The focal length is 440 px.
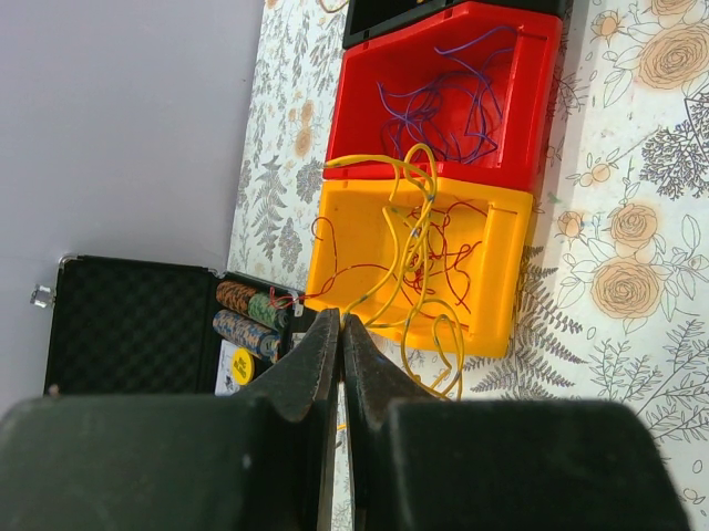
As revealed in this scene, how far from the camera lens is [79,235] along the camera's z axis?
584 mm

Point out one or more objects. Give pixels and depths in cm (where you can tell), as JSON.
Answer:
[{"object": "red bin", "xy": [532, 111], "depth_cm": 29.8}, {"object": "yellow bin", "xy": [499, 278], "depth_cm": 30.7}, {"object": "yellow cable", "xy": [415, 237]}]

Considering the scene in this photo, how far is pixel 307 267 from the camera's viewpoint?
0.550 meters

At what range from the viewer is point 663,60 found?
27.1 cm

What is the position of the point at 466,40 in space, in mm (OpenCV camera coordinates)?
(90, -170, 319)

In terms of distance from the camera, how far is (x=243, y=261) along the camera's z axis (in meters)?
0.688

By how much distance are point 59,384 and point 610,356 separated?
0.626 m

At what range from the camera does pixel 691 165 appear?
255 millimetres

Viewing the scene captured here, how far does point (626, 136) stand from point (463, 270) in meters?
0.149

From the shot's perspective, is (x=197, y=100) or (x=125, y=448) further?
(x=197, y=100)

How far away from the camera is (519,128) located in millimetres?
299

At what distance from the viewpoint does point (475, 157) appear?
0.363m

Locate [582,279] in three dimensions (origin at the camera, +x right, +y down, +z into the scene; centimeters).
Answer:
(16.3, 0.7, 29.8)

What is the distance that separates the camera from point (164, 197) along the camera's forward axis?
65.1 centimetres

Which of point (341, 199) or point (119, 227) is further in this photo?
point (119, 227)

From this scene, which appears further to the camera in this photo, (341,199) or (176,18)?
(176,18)

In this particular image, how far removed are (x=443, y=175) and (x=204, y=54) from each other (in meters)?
0.533

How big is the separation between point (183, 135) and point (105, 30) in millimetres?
162
